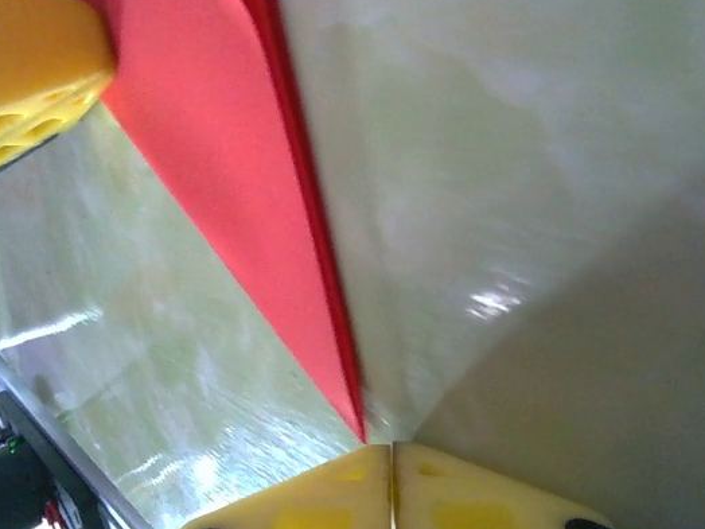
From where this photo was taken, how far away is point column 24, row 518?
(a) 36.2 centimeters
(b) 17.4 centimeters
a

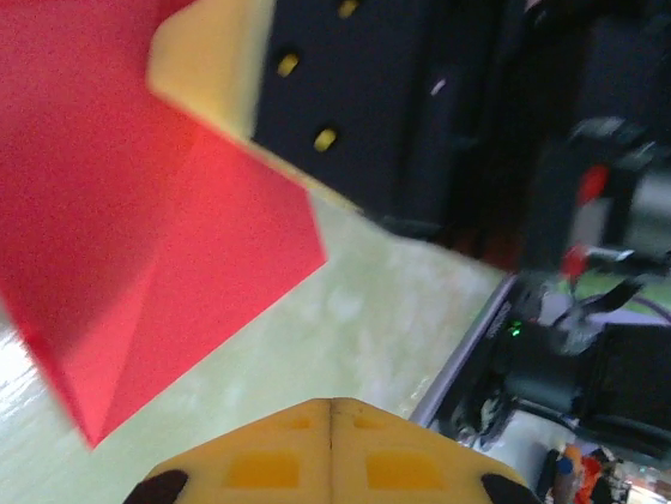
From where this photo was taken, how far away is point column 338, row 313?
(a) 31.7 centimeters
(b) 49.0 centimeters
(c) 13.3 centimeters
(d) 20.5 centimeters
d

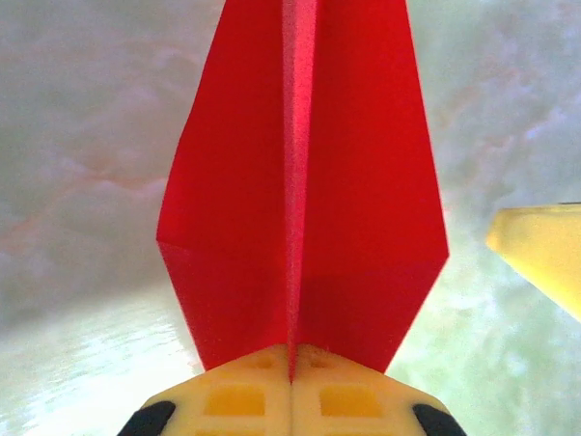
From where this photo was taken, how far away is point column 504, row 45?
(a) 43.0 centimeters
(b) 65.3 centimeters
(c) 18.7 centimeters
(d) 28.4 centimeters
c

